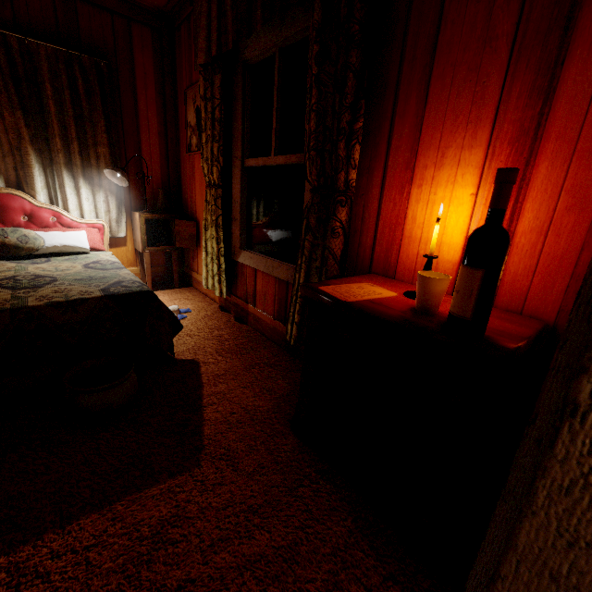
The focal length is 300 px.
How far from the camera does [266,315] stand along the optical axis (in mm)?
2564

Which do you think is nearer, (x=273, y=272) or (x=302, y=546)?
(x=302, y=546)

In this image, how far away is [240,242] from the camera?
2.71m

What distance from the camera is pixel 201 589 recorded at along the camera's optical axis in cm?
93

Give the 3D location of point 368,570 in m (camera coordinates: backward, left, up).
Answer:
(-1.01, -0.25, -0.93)

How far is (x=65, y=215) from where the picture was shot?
9.84 feet

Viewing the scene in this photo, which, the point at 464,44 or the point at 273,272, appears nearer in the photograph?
the point at 464,44

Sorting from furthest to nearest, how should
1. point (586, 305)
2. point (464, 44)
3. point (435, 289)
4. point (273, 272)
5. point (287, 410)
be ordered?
1. point (273, 272)
2. point (287, 410)
3. point (464, 44)
4. point (435, 289)
5. point (586, 305)

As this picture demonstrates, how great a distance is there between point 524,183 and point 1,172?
3.95 meters

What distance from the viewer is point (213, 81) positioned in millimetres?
2354

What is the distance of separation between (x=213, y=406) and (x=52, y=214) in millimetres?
2712

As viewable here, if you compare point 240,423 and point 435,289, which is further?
point 240,423

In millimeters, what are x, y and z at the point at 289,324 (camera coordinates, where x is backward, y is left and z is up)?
(-2072, 49, -198)

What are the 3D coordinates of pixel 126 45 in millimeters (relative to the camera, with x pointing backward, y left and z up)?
(-3062, 1756, 2589)

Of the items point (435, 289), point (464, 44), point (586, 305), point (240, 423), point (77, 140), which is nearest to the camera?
point (586, 305)

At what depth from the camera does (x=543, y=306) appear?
108 centimetres

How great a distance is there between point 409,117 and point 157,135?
317 centimetres

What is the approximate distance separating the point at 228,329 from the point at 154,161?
232 cm

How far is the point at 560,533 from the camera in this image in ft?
1.88

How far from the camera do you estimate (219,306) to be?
3.26m

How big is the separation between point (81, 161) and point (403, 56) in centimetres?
316

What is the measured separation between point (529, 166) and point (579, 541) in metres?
1.09

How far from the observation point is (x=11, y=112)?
259cm
